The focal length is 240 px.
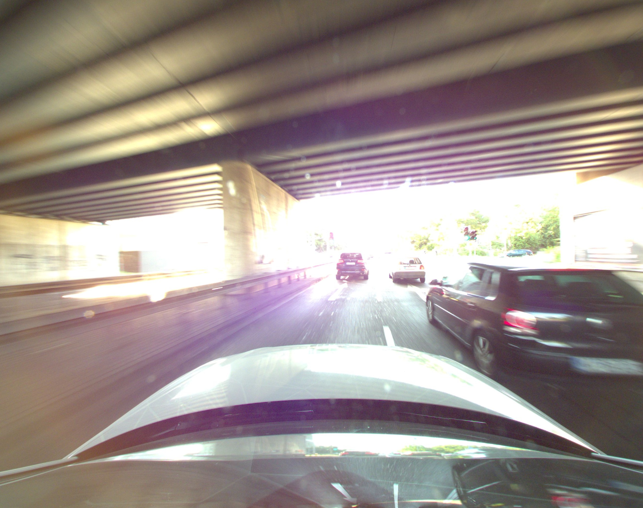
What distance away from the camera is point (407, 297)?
328 inches

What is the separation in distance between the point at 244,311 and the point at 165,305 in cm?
202

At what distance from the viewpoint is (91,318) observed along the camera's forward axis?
302 centimetres

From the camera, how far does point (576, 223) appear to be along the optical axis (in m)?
12.3

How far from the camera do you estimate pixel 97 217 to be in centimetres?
2033

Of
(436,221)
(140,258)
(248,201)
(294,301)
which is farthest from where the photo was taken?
(436,221)

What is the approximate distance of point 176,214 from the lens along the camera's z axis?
777 inches

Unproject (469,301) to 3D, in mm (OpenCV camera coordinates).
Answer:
(1959, 653, 3274)

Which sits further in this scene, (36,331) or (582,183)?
(582,183)

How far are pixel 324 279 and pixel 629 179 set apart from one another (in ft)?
46.3

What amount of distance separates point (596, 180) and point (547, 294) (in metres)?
14.3

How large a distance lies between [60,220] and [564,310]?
32.7m

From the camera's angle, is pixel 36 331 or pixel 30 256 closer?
pixel 36 331

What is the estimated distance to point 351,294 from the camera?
29.8ft

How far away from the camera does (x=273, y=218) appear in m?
11.0

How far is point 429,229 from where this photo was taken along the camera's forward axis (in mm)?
77777

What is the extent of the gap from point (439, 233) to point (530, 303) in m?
68.1

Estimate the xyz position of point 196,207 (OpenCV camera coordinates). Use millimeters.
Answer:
(-9608, -3267, 17903)

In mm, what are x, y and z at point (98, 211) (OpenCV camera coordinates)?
(-17099, -3044, 18101)

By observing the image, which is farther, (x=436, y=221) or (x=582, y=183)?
(x=436, y=221)

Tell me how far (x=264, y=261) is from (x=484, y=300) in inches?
321

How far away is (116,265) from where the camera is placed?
76.1 feet

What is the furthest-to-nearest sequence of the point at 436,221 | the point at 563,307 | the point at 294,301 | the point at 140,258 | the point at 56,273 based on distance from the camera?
the point at 436,221 > the point at 140,258 > the point at 56,273 > the point at 294,301 > the point at 563,307
